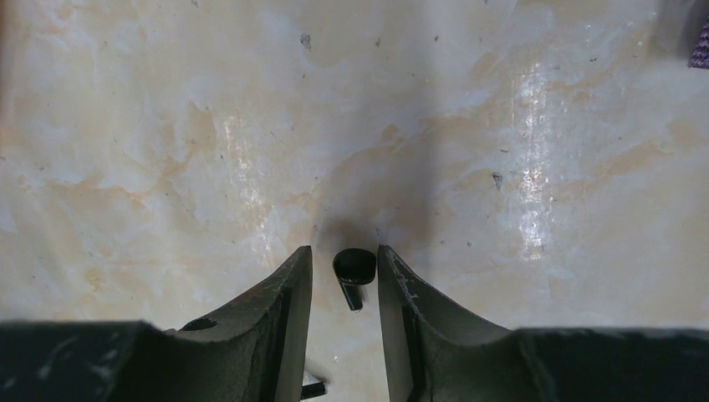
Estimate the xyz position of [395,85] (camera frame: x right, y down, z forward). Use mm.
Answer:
(14, -42, 127)

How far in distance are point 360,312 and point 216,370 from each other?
0.122 meters

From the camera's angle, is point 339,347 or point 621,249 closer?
point 621,249

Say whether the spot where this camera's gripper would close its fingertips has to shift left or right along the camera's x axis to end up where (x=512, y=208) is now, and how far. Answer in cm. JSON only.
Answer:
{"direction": "right", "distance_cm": 6.2}

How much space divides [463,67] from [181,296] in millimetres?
168

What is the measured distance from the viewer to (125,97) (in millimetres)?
150

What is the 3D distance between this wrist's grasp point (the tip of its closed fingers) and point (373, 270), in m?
0.015

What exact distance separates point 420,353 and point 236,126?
0.116 meters

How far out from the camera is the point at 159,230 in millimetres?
172

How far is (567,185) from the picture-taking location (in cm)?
12.7

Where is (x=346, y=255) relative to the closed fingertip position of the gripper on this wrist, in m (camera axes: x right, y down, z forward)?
(0.000, 0.002, 0.004)

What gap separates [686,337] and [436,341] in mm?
32

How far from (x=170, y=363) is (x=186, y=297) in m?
0.163

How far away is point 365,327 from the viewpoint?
6.59 inches

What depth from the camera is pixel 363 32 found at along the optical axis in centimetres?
12.3

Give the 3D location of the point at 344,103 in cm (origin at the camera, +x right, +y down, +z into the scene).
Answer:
(-0.4, -3.7, 13.3)

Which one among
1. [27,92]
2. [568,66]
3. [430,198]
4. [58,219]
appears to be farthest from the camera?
[58,219]

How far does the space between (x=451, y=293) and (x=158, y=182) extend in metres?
0.138

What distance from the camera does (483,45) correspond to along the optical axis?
0.385ft

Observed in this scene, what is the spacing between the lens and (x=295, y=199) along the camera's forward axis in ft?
0.496

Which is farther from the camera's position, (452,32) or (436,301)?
(452,32)

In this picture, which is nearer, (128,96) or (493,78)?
(493,78)

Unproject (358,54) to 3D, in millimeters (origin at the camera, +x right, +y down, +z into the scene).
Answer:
(1, -52, 126)

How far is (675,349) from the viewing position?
0.033 metres

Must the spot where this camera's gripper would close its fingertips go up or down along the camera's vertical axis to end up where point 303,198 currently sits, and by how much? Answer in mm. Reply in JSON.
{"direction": "up", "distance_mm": 23}

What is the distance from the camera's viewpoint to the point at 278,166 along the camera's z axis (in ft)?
0.483

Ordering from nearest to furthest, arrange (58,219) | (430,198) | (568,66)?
(568,66) < (430,198) < (58,219)
